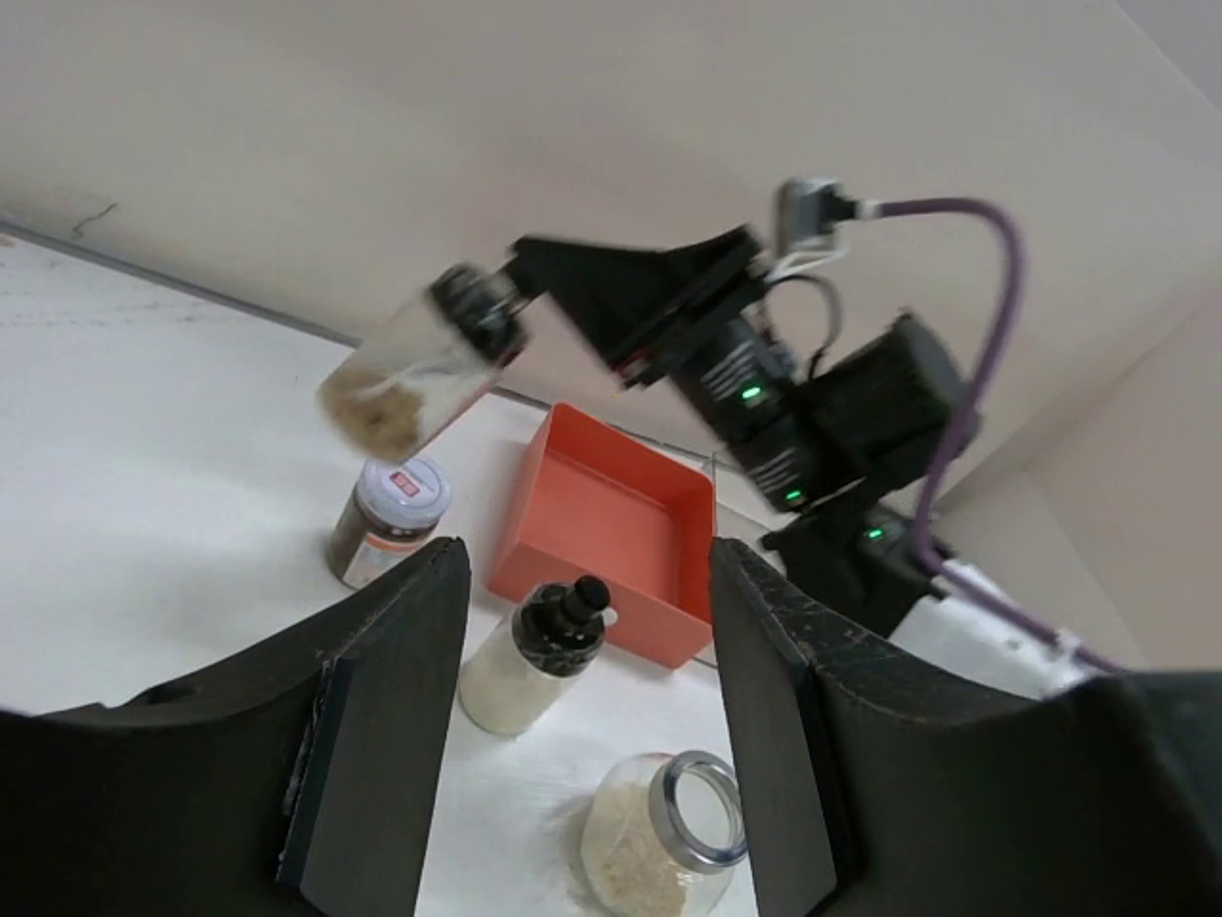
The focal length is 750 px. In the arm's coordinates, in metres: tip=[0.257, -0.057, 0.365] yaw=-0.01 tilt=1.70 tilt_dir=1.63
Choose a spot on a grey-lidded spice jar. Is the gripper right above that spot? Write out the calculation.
Grey-lidded spice jar: at (396, 507)
Going straight down, the gripper lands: below the image
Offset right in the image ≈ -0.004 m
Offset up in the image ≈ 0.239 m
Image right, in the arm's axes = (cos(yaw), sin(yaw)) = (cos(-0.01), sin(-0.01)) = (1.000, -0.010)
Image up, in the arm's axes = (-sin(yaw), cos(yaw)) = (0.010, 1.000)
Move = offset right · image right + offset up · image up = -0.004 · (1.000, -0.010) + 0.239 · (0.010, 1.000) = (-0.002, 0.239) m
New position = tip + move = (0.257, -0.057) + (-0.002, 0.239) = (0.255, 0.182) m
Length of the move = √((-0.002)² + 0.239²) = 0.239 m
Lined up (within 0.02 m)? 0.239 ≥ 0.02, so no
